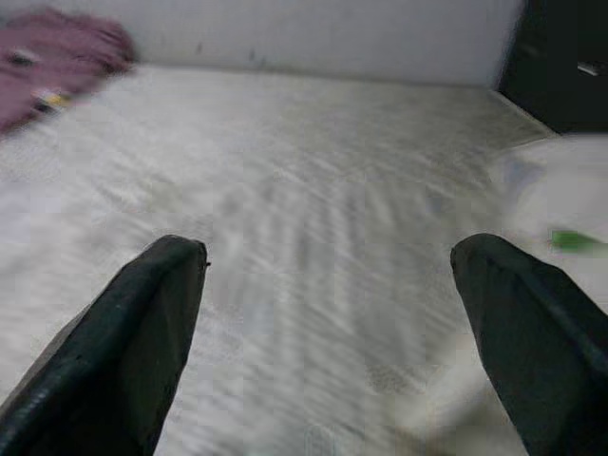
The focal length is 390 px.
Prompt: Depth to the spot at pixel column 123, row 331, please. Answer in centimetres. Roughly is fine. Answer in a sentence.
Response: I'd say 6 cm.

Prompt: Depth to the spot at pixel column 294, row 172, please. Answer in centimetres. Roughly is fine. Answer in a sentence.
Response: I'd say 71 cm.

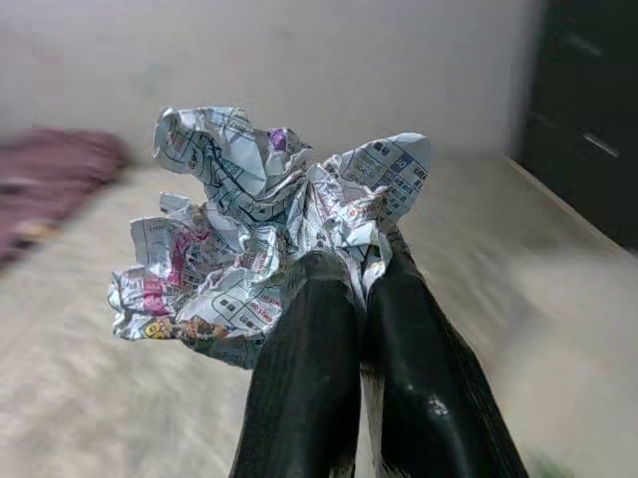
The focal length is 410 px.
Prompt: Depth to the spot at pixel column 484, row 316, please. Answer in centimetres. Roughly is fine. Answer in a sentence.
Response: I'd say 62 cm.

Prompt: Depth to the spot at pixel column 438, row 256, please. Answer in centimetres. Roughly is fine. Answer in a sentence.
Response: I'd say 77 cm.

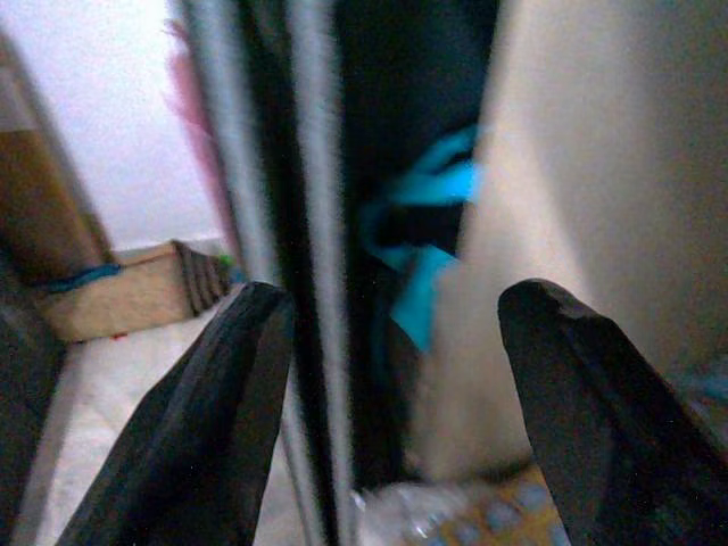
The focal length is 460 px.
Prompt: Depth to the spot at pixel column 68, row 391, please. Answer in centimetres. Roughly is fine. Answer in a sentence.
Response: I'd say 94 cm.

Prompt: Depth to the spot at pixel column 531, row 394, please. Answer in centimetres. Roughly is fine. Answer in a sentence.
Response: I'd say 9 cm.

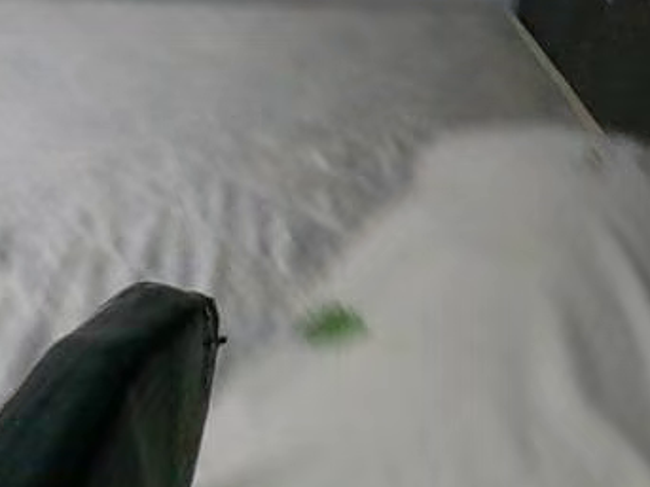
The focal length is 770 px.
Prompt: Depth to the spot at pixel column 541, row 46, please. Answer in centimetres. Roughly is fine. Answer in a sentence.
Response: I'd say 124 cm.

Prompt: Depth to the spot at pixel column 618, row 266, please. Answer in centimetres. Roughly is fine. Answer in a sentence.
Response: I'd say 48 cm.

